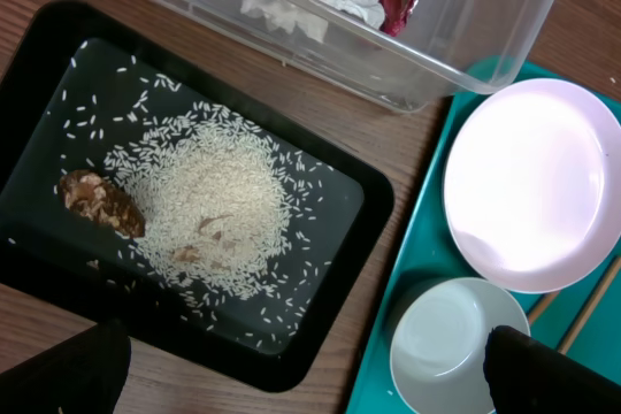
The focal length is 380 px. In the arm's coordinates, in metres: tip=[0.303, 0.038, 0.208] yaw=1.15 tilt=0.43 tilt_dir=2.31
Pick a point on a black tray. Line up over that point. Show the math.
Black tray: at (10, 161)
Spot straight below the gripper: (261, 232)
Offset right in the picture ~ -0.178 m
Offset up in the picture ~ 0.054 m
Picture right, in the arm's axes = (cos(yaw), sin(yaw)) = (cos(1.15), sin(1.15)) = (0.408, 0.913)
Picture up, in the arm's axes = (-sin(yaw), cos(yaw)) = (-0.913, 0.408)
Move = offset right * picture right + offset up * picture up = -0.178 * (0.408, 0.913) + 0.054 * (-0.913, 0.408) = (-0.122, -0.140) m
Goal = tip + move = (0.303, 0.038) + (-0.122, -0.140) = (0.181, -0.102) m
Length of the move = sqrt((-0.122)**2 + (-0.140)**2) = 0.186 m
Already lined up (within 0.02 m)? 0.186 >= 0.02, so no
